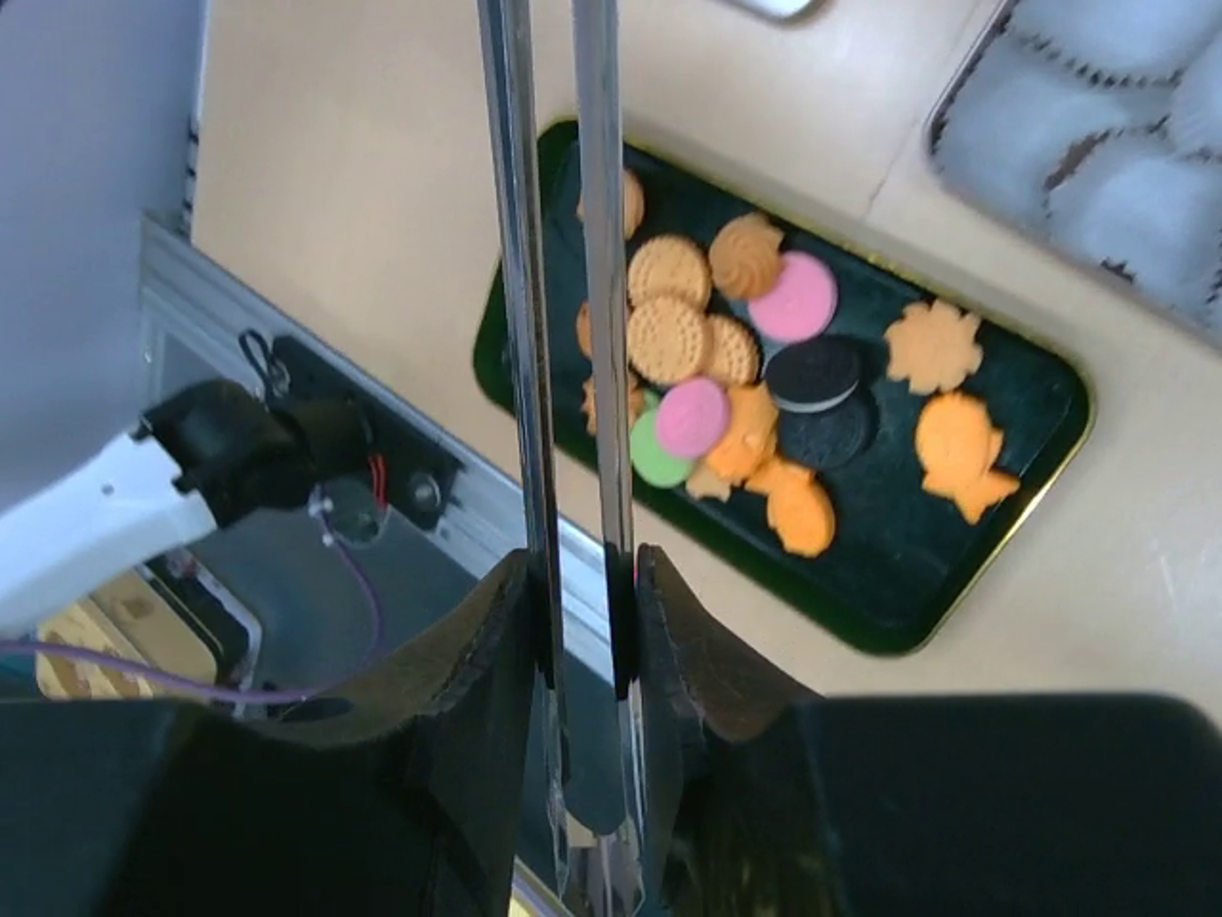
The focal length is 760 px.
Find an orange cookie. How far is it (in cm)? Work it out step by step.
Position in the image: (745, 253)
Edges: (745, 216), (745, 298)
Size in the image = 298 - 216 = 82 px
True size: about 4.0 cm
Depth = focal length * true size / size in the image = 760 * 4.0 / 82 = 37.1 cm
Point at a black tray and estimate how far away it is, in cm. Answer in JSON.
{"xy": [905, 554], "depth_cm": 39.1}
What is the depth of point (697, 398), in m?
0.397
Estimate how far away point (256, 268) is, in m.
0.617
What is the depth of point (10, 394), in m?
0.656
